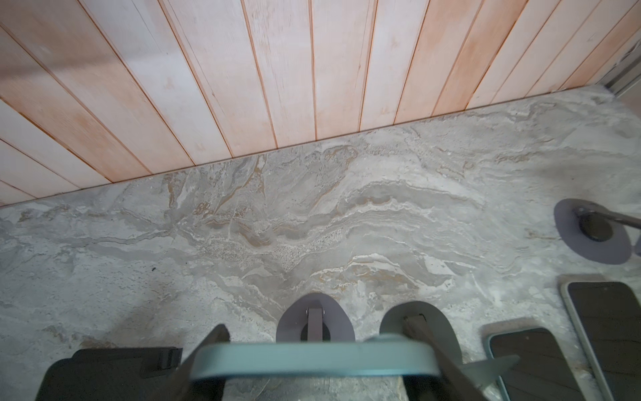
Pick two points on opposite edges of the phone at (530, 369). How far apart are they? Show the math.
Physical size ≈ 7.4 cm
Edge pixels: (497, 382), (564, 358)
Size in the image = √((564 − 497)² + (382 − 358)²) = 71 px
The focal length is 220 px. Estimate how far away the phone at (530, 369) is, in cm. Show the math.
Depth = focal length × physical size ÷ size in the image = 220 × 7.4 ÷ 71 = 22.9 cm
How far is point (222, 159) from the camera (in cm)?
36.9
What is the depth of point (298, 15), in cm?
24.6
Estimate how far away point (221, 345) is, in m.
0.077
